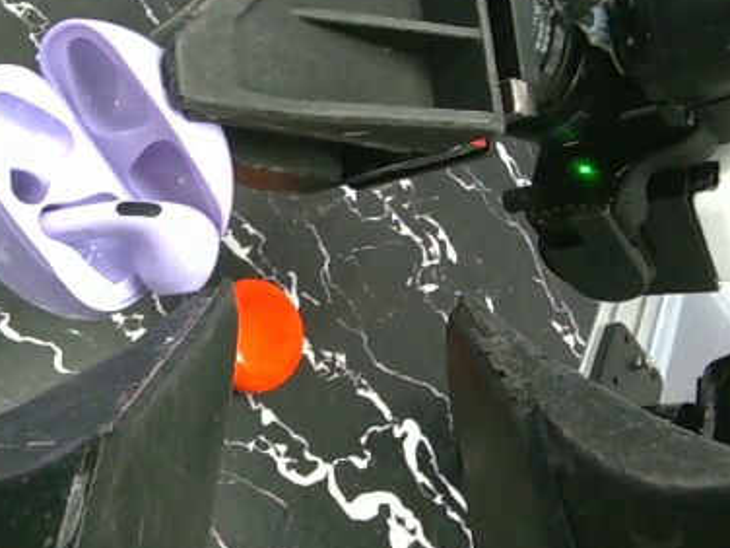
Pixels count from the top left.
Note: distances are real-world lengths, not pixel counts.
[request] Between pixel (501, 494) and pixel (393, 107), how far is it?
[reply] 3.5 inches
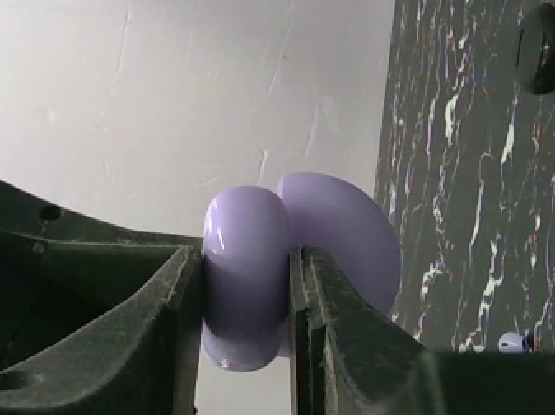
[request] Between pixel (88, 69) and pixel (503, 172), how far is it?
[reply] 21.3 inches
